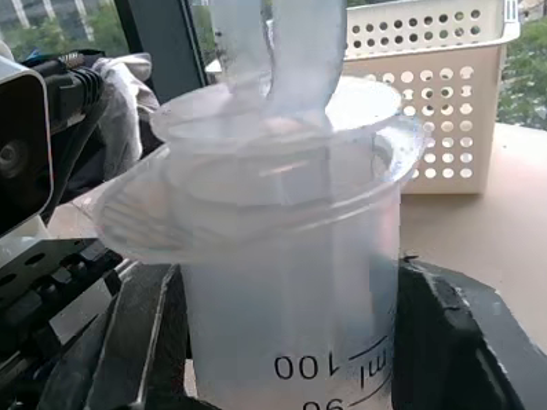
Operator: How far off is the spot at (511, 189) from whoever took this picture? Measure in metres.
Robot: ~0.465 m
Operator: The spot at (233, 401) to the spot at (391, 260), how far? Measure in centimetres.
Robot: ~3.4 cm
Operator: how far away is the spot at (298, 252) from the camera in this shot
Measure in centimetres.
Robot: ~7.6 cm
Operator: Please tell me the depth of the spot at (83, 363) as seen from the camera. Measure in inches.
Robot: ~2.6 in
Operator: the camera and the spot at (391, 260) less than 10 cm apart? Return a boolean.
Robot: true
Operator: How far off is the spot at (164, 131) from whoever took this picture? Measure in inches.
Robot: ~3.2 in
